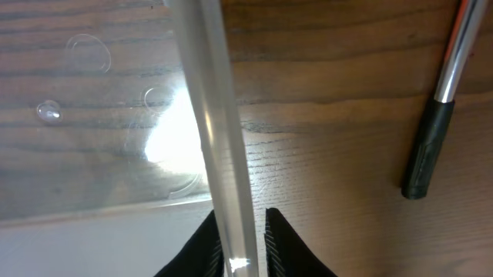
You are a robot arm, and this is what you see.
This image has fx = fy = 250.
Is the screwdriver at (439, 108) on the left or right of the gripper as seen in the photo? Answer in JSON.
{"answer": "right"}
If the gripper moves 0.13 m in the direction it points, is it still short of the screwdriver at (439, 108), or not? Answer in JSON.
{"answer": false}
